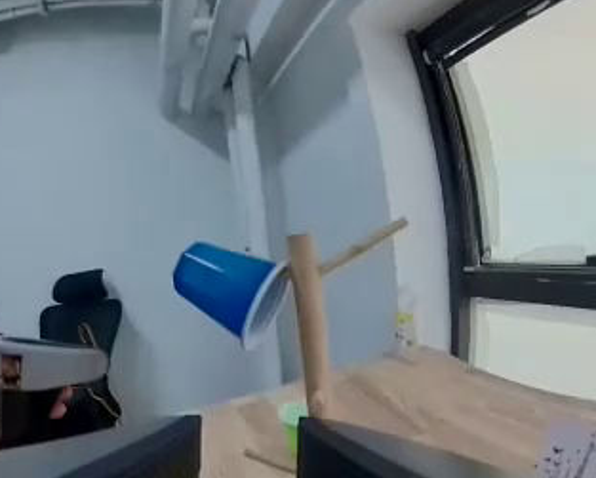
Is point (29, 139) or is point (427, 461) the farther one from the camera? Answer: Point (29, 139), I'd say.
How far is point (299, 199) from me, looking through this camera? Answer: The camera is 132.6cm from point (299, 199).
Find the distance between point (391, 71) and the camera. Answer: Close to 89.4cm.
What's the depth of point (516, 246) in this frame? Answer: The camera is 81.6cm from point (516, 246).
